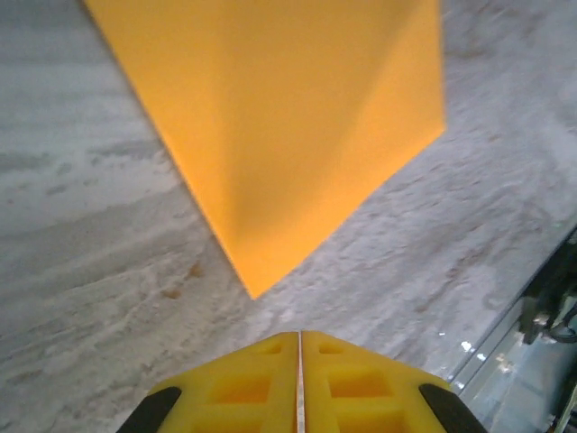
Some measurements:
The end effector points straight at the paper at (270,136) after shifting 1 cm to the left and 5 cm up.
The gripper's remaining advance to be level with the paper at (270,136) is 2 cm.
